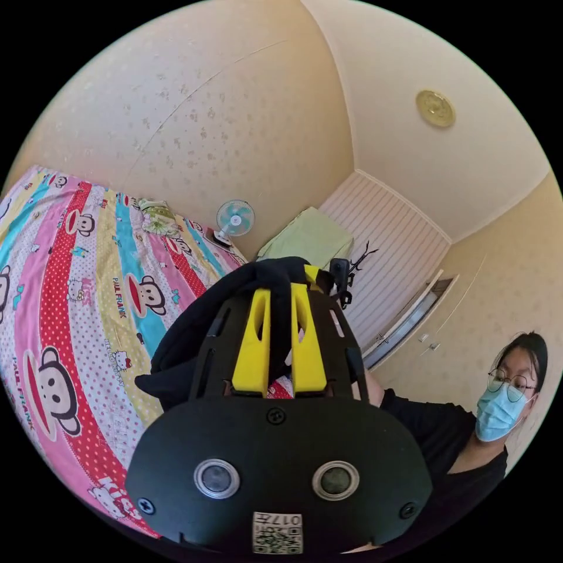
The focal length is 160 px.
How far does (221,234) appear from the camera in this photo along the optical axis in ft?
4.798

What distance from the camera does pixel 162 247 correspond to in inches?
29.82

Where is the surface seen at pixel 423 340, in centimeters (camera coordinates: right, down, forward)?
(127.2, 48.2, 116.4)

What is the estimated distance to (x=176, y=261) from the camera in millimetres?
776

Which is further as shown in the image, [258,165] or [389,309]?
[389,309]

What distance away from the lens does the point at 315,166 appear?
1.766 meters

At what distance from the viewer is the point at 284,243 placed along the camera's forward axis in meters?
2.352

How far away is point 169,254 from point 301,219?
1.954 m

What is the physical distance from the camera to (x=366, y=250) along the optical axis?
2276 mm

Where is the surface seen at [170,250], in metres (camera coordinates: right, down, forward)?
(-0.650, -0.212, 0.797)

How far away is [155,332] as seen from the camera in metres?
0.415

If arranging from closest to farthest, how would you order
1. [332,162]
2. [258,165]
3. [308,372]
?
[308,372] < [258,165] < [332,162]

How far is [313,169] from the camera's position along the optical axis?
178.7 cm

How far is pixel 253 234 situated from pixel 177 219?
3.379ft

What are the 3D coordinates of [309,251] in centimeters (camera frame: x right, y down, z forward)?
(33.8, -51.2, 226.3)

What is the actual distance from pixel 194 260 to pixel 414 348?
1.926 m

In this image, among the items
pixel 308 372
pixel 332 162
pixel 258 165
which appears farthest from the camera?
pixel 332 162

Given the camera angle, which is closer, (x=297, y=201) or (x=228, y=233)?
(x=228, y=233)

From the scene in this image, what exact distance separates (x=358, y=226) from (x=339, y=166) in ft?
3.199

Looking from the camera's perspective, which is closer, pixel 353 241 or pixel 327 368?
pixel 327 368

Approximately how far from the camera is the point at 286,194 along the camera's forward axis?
6.144ft

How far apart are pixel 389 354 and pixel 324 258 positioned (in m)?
1.473

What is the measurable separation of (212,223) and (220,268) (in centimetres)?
71.2
